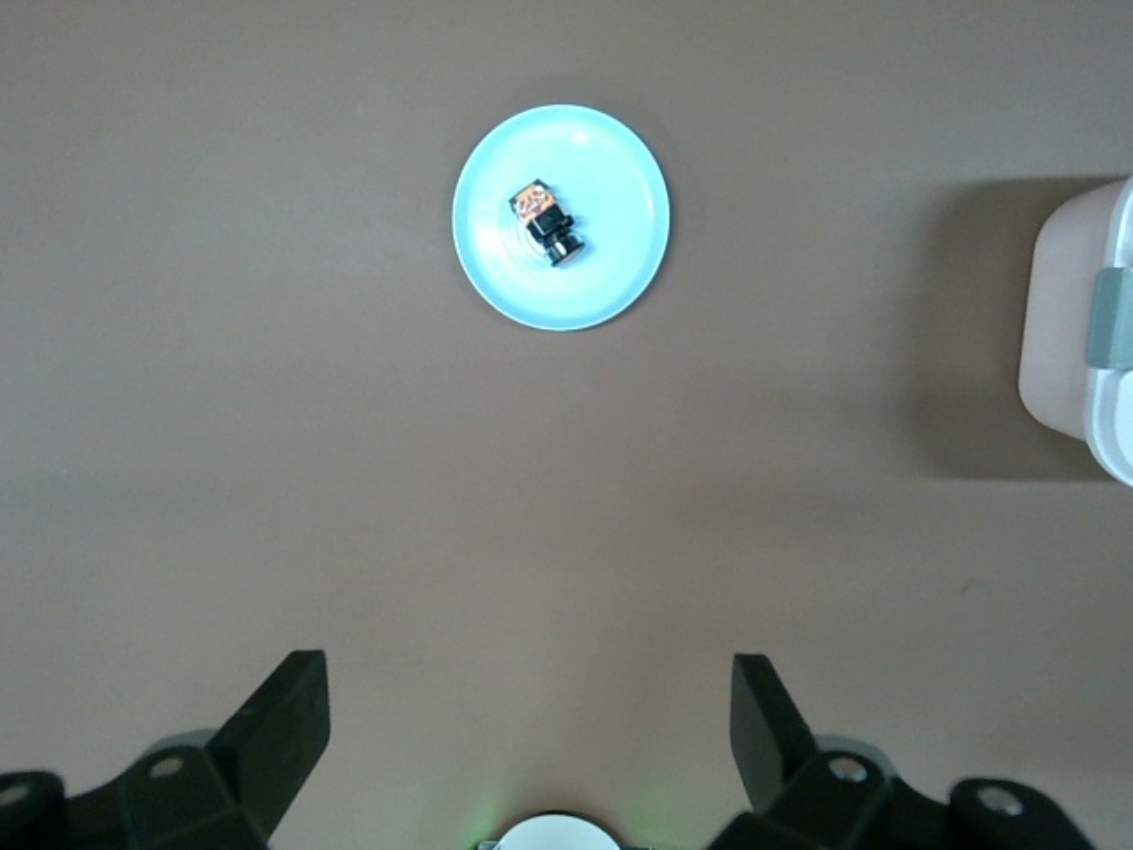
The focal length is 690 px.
### How wide should I open the fingers to get around the plate? [mm]
186 mm

### I'd like the distance from the camera to the switch. [mm]
578 mm

